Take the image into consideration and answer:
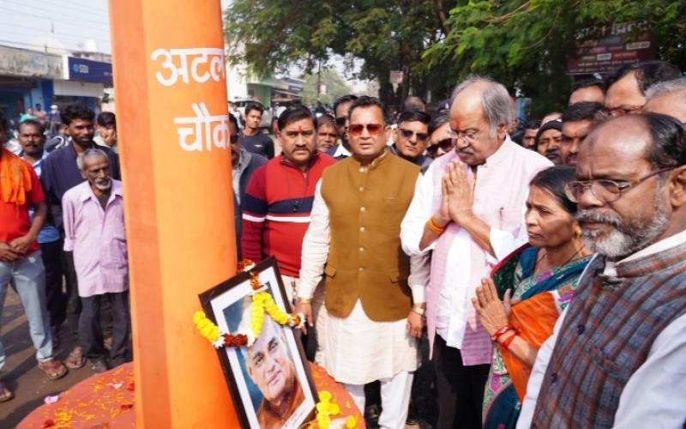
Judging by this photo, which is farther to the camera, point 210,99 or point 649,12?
point 649,12

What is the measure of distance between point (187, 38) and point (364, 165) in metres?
1.59

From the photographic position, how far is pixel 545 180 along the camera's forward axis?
6.15ft

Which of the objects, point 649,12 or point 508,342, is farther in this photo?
point 649,12

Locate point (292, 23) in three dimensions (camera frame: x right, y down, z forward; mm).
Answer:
(-1791, -6812, 17578)

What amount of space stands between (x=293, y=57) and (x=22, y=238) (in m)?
15.8

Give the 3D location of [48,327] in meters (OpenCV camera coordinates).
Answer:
(-2.33, 0.89, 3.90)

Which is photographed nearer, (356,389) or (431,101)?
(356,389)

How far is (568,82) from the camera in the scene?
780cm

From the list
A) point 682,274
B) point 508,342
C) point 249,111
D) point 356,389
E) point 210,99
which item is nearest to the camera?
point 682,274

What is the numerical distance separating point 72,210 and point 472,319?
3.03 meters

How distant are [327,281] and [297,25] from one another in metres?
16.4

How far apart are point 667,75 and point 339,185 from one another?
1822 mm

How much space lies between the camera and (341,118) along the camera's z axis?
16.9 ft

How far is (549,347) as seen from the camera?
149 cm

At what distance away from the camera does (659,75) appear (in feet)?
8.57

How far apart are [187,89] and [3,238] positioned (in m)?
3.00

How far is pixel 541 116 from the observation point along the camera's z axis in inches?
313

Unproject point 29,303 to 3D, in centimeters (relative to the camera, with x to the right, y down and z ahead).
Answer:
(-237, 67, 373)

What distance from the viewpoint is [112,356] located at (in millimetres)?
3758

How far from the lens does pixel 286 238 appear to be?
3.17 m

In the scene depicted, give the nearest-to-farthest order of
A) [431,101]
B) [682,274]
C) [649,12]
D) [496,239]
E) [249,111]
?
[682,274] < [496,239] < [649,12] < [249,111] < [431,101]

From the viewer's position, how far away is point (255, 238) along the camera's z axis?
3.25m
